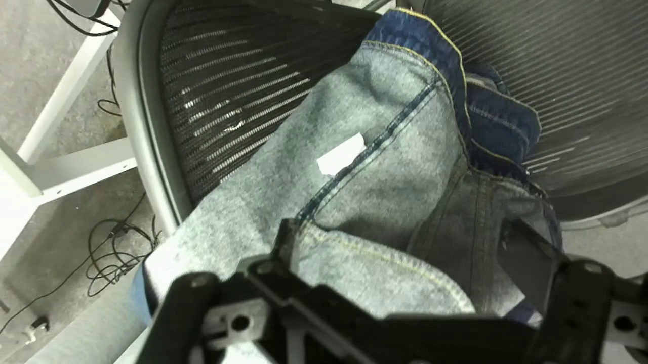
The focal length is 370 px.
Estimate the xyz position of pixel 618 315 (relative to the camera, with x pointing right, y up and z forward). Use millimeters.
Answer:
(88, -40, 112)

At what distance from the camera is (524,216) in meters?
0.367

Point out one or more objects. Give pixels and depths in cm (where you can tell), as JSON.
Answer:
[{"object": "mesh chair", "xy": [227, 95]}, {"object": "jacket", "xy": [400, 186], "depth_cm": 29.4}, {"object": "dark blue band", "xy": [435, 50]}, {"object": "white tag", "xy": [341, 154], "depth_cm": 30.2}]

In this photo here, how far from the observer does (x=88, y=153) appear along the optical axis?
2.313ft

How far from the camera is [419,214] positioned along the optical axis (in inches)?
11.26

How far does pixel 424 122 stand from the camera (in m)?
0.317

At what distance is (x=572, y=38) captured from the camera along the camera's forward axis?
615mm

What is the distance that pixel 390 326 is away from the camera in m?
0.085

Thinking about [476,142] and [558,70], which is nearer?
[476,142]

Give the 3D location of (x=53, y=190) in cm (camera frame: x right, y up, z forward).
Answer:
(-45.7, -1.2, 62.4)

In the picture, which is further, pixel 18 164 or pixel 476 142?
pixel 18 164

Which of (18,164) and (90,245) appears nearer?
(18,164)

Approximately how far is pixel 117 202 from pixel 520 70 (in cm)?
154.1

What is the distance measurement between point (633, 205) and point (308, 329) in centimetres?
73.0

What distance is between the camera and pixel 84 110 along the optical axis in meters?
1.440

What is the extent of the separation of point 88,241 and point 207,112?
1734 millimetres

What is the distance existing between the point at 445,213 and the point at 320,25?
0.753 ft

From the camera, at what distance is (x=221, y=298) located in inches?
4.29
